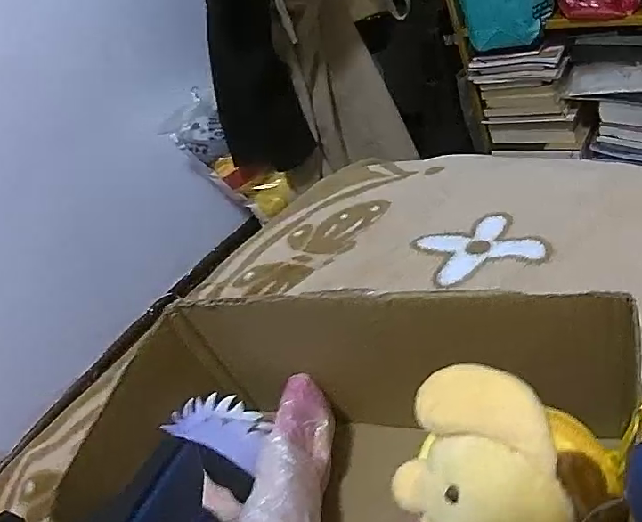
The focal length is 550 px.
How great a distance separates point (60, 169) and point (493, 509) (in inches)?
46.69

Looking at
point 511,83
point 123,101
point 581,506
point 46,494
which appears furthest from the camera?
point 123,101

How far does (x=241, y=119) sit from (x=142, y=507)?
3.705ft

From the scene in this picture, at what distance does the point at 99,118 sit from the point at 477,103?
0.84 m

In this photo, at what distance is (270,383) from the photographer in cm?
32.9

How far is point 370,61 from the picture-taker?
1120 mm

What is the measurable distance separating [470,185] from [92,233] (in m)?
0.95

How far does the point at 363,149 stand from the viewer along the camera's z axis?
1.23 m

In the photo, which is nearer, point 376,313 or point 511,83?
point 376,313

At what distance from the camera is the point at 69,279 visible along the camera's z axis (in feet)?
3.84

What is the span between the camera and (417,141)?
120.8 centimetres

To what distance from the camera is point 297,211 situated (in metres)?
0.65

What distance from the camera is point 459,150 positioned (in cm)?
123.8

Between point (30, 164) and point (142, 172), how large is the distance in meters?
0.28

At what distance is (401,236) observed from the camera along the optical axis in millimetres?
484

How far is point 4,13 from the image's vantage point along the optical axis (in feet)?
3.11

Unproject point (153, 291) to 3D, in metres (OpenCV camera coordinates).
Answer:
(-0.423, 0.072, 1.337)

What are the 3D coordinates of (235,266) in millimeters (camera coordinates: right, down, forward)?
(-95, 6, 606)

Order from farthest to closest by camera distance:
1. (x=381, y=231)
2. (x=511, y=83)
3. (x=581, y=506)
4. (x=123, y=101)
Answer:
(x=123, y=101)
(x=511, y=83)
(x=381, y=231)
(x=581, y=506)

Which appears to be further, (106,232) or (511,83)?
(106,232)

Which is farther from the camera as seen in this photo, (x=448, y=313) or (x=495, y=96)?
(x=495, y=96)

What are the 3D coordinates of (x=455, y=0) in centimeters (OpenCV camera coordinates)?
(25.3, -53.3, 100.3)

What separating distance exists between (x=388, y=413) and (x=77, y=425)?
1.080 feet
